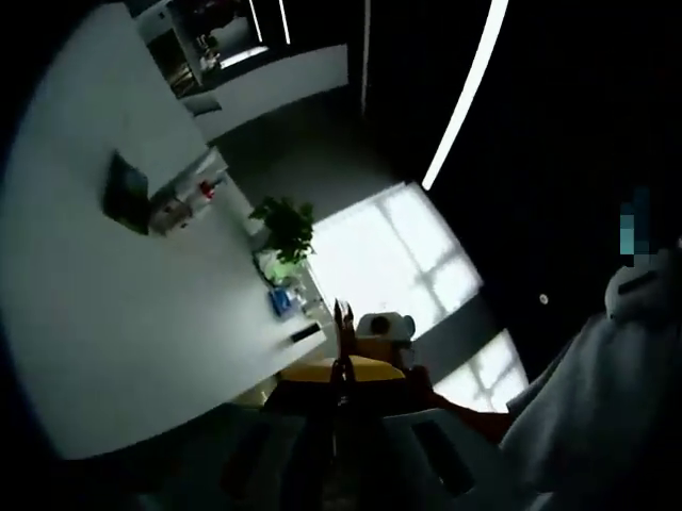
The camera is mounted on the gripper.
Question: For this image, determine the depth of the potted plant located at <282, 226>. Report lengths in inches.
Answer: 44.6 in

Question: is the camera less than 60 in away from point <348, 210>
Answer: no

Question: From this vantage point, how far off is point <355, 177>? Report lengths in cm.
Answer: 292.7 cm

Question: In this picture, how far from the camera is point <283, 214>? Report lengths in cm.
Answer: 114.5 cm

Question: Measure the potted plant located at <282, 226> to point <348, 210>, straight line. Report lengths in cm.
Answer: 175.9 cm

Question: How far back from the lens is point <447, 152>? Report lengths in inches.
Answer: 74.8 in

